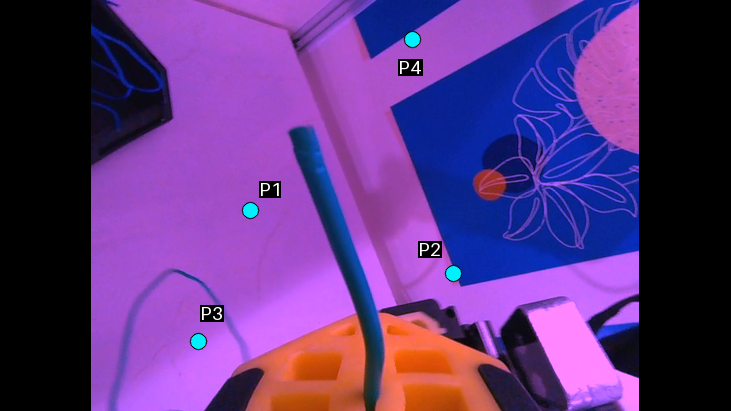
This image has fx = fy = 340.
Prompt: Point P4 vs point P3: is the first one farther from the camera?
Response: yep

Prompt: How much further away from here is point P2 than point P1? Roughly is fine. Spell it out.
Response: twenty-three centimetres

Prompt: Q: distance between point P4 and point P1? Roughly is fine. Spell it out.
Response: forty-six centimetres

